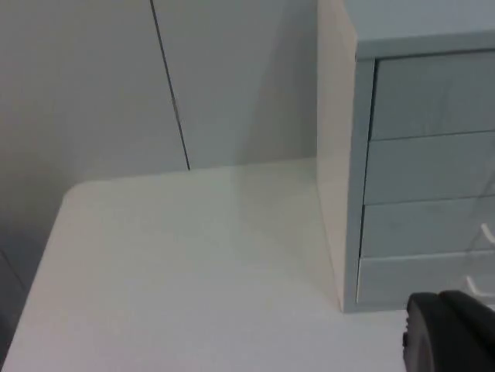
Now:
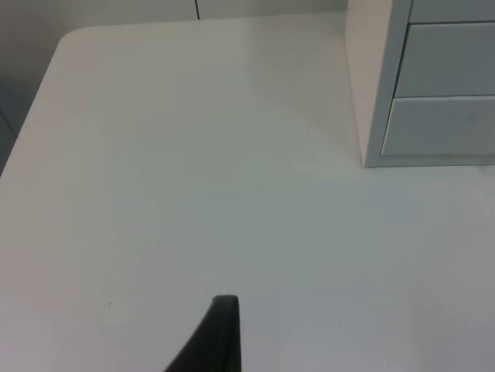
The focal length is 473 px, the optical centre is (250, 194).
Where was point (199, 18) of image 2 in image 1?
[189, 168]
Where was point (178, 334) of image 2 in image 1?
out of view
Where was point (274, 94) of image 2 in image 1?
[258, 241]
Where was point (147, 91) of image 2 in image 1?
[144, 242]
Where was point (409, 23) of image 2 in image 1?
[364, 205]
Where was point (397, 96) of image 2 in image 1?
[363, 257]
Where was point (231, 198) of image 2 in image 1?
[223, 350]
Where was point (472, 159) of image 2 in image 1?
hidden
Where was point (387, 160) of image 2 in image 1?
[361, 305]
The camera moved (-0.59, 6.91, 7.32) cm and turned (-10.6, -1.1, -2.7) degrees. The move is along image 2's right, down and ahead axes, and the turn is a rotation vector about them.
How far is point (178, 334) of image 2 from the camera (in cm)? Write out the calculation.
In image 1: out of view, so can't triangulate
Depth by eye ≈ 40.8 cm
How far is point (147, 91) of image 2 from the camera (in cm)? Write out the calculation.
In image 1: (144, 242)
Lens distortion: small
With the camera's turn undone = (144, 242) rotated by (10.6, 1.1, 2.7) degrees = (154, 149)
Parallax in y = 149 - 91 = 58 px
Pixels from centre = 149 - 194 = -45 px
Depth = (focal length × move down - pixels from centre × move ahead) / parallax = (473 × 6.91 - (-45) × 7.32) / 58 = (3268.43 - (-329.4)) / 58 = 3597.83 / 58 = 62.0 cm
